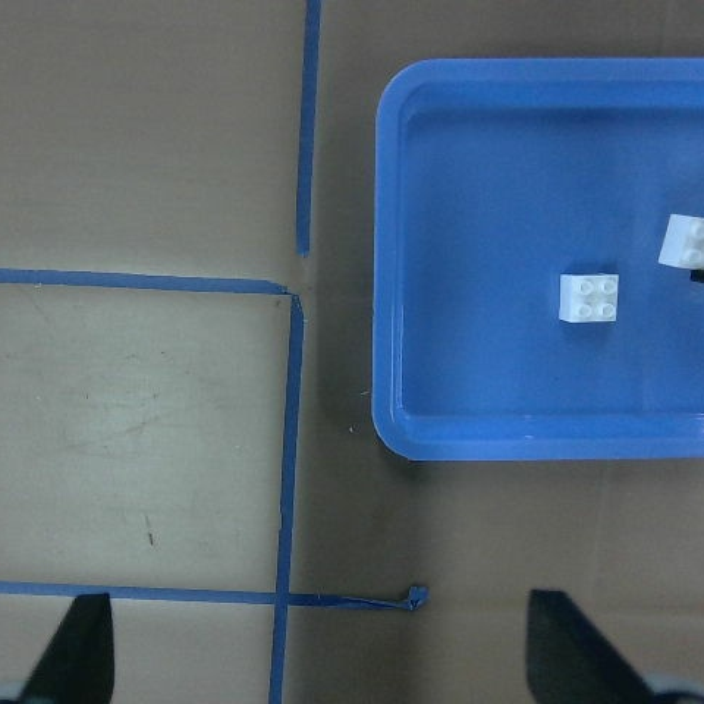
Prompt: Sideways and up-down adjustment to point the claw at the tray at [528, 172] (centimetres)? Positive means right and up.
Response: (16.4, 14.8)

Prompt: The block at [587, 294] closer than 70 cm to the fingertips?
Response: yes

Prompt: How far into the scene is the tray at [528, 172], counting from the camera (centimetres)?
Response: 47.3

